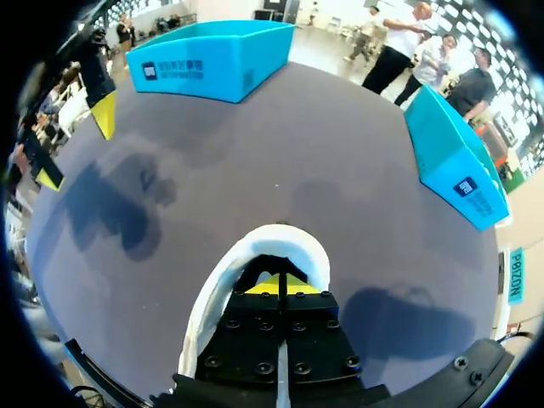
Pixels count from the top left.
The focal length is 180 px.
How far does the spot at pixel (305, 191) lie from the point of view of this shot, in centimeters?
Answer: Roughly 23.9 centimetres.
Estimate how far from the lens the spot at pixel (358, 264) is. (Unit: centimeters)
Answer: 20.9 centimetres, roughly.
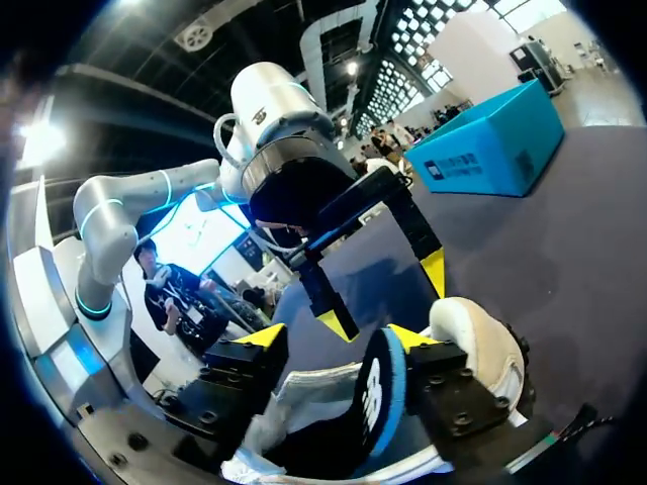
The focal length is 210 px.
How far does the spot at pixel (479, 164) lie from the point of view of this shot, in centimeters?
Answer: Roughly 29.9 centimetres.
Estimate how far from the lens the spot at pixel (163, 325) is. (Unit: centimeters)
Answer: 115.9 centimetres, roughly.
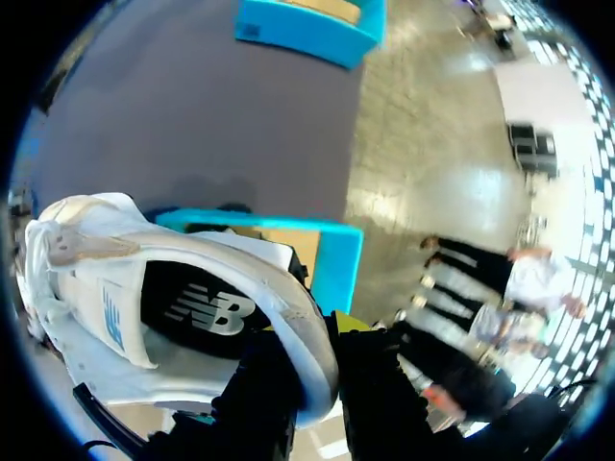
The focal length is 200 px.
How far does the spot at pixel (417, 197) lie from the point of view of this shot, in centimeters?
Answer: Roughly 162.9 centimetres.
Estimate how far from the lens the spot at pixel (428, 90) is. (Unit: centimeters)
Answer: 148.6 centimetres, roughly.
